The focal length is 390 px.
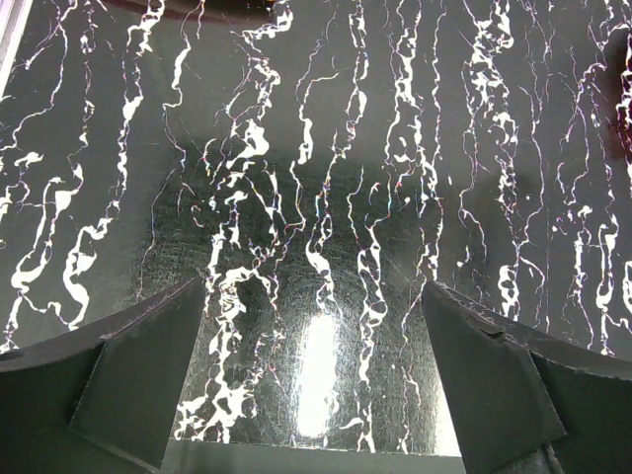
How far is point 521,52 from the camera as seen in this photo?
492 mm

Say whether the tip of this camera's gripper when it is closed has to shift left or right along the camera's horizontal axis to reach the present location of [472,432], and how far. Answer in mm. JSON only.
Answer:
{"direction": "right", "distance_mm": 44}

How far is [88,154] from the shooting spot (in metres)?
0.36

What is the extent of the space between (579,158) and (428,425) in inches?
14.77

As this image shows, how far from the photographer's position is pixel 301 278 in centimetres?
38.2

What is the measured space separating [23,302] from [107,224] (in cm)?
9.4

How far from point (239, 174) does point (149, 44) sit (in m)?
0.17

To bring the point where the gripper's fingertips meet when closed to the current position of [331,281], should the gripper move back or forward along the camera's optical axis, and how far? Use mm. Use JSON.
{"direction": "forward", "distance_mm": 239}

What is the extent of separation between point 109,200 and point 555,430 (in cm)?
38.2

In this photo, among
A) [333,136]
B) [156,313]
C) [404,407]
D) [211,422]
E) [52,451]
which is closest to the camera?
[52,451]

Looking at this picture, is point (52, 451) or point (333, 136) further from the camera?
point (333, 136)

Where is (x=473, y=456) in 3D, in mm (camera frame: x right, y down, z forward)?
(43, 59, 104)

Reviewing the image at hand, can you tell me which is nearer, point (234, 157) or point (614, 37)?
point (234, 157)

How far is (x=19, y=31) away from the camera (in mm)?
370

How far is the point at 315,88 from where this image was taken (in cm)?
42.3

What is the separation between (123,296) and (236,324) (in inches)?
4.10

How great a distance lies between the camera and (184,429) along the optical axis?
1.109 feet

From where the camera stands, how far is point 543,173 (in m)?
0.47

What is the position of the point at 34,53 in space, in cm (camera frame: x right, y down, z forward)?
(-27.4, -18.1, 36.8)

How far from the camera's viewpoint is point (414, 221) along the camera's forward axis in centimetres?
41.8

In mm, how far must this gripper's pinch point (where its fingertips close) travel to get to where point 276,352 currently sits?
236

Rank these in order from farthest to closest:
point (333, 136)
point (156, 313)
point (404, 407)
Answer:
point (333, 136) → point (404, 407) → point (156, 313)

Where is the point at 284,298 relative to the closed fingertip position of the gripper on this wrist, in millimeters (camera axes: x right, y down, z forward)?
(-30, 37, 226)

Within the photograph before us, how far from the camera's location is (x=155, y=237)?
0.36 metres

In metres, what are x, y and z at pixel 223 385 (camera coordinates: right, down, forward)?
(-0.086, 0.133, 0.351)

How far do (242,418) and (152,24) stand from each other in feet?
1.33

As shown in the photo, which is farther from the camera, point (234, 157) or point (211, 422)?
point (234, 157)
